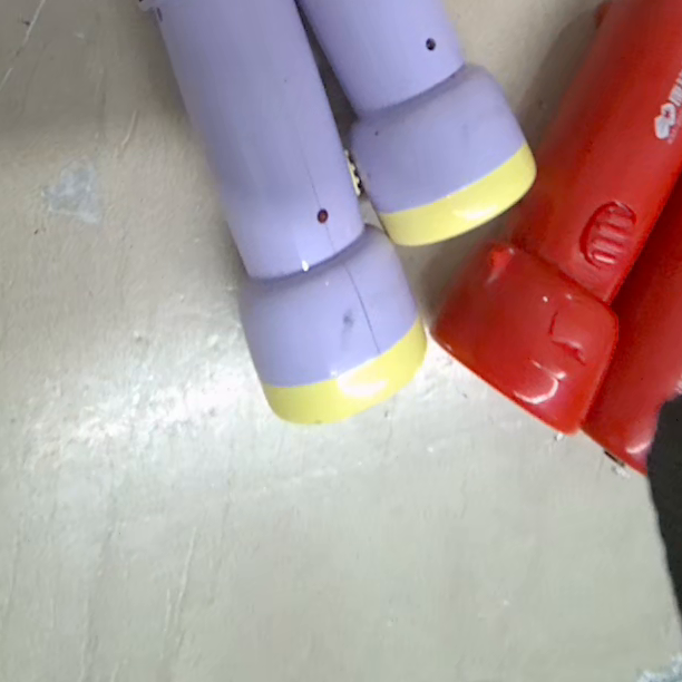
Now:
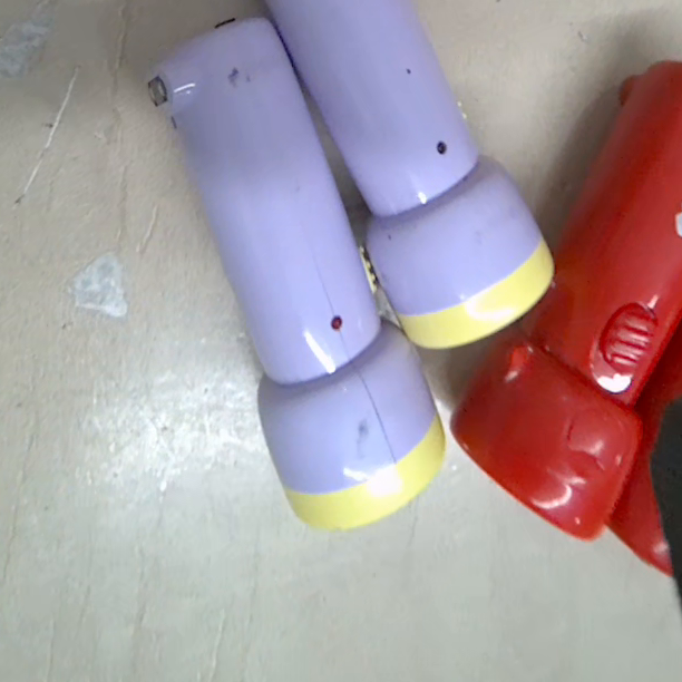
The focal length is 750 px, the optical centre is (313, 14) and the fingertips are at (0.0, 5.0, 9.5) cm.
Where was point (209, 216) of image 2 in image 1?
[192, 114]
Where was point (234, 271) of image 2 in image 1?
[219, 162]
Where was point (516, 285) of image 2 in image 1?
[500, 181]
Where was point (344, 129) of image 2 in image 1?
[332, 27]
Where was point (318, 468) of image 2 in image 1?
[301, 360]
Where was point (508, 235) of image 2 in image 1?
[494, 132]
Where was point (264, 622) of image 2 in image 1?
[237, 538]
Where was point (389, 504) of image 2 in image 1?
[371, 399]
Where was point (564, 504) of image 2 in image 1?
[545, 397]
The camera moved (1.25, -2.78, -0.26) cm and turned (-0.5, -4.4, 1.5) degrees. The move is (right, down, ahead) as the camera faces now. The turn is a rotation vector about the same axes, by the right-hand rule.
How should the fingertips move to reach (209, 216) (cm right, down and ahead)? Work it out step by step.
Match in image 1: (192, 114)
Lens distortion: small
Corrected for the turn = (192, 114) rotated by (0.5, 4.4, -1.5) degrees = (253, 109)
Disparity in y = 109 - 216 = -107 px
Pixels from centre = 109 - 14 = 95 px
Depth = (focal length · move down - pixels from centre · move ahead) / disparity = (750 · (-2.78) - 95 · (-0.26)) / (-107) = (-2085 - (-24.7)) / (-107) = -2060.3 / (-107) = 19.3 cm
Right of the camera ≈ -2.7 cm
Down from the camera ≈ 4.9 cm
Offset = (right, down, depth) - fingertips = (-2.7, 4.9, 19.3) - (0.0, 5.0, 9.5) = (-2.7, -0.1, 9.8) cm
Between the fingers? no
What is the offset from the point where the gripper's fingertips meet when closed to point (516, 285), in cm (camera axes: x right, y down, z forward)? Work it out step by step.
Match in image 1: (500, 181)
Lens distortion: small
Corrected for the turn = (500, 181) rotated by (0.5, 4.4, -1.5) degrees = (566, 172)
Disparity in y = 172 - 285 = -113 px
Pixels from centre = 172 - 14 = 158 px
Depth = (focal length · move down - pixels from centre · move ahead) / disparity = (750 · (-2.78) - 158 · (-0.26)) / (-113) = (-2085 - (-41.08)) / (-113) = -2043.92 / (-113) = 18.1 cm
Right of the camera ≈ 4.9 cm
Down from the camera ≈ 6.1 cm
Offset = (right, down, depth) - fingertips = (4.9, 6.1, 18.1) - (0.0, 5.0, 9.5) = (4.9, 1.1, 8.6) cm
Between the fingers? no
